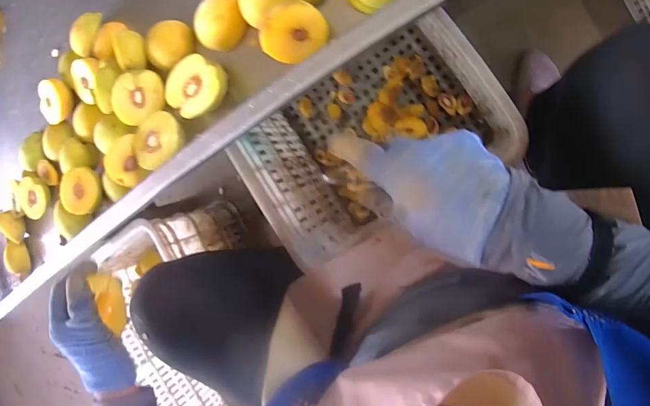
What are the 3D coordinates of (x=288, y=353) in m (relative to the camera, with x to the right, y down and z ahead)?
(-0.037, 0.164, 0.432)

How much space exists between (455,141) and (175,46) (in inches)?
12.82

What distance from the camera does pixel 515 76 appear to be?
0.670 m

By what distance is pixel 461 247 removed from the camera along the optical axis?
28.6cm

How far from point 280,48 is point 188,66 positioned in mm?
110

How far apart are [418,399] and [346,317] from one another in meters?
0.253

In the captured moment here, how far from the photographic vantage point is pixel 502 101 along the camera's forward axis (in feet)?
1.522

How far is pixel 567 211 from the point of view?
268mm

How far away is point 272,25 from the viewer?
13.85 inches

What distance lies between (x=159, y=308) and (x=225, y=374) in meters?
0.122

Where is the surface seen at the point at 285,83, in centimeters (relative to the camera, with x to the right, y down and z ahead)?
(-3.5, -10.8, 36.5)

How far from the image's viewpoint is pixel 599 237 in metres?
0.258

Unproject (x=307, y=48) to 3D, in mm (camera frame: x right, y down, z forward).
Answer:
(-15, -149, 386)

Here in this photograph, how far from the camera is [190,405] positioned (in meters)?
0.905

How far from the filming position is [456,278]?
1.332ft

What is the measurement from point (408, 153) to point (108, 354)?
0.307m

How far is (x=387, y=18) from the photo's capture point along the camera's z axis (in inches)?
12.81
